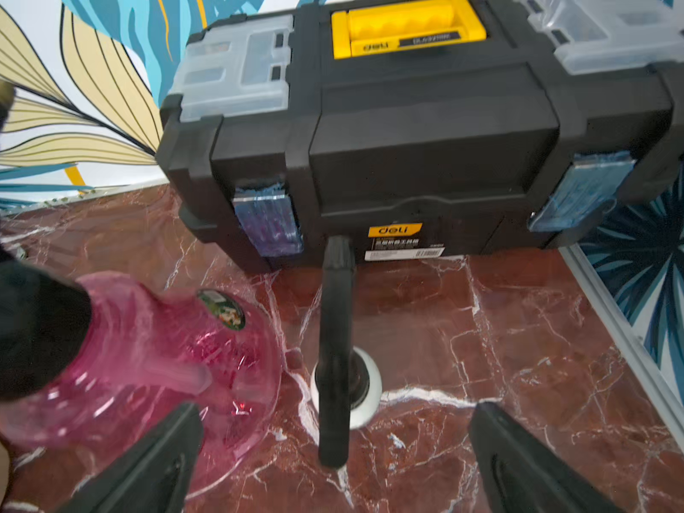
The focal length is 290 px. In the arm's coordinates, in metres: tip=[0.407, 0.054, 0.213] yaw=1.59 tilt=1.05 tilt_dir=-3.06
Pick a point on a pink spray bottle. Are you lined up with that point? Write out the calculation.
Pink spray bottle: pixel (163, 346)
Going straight down, the gripper lands at: (344, 425)
Error right in the image ≈ -0.094 m
Error up in the image ≈ 0.033 m
Image right, in the arm's axes = (cos(yaw), sin(yaw)) = (cos(1.59), sin(1.59)) = (-0.019, 1.000)
Image up, in the arm's axes = (-sin(yaw), cos(yaw)) = (-1.000, -0.019)
Move = error right × image right + error up × image up = -0.094 × (-0.019, 1.000) + 0.033 × (-1.000, -0.019) = (-0.031, -0.095) m
New position = tip + move = (0.407, 0.054) + (-0.031, -0.095) = (0.376, -0.041) m
Distance to move = √((-0.031)² + (-0.095)²) = 0.100 m
Lined up (within 0.02 m)? 0.100 ≥ 0.02, so no
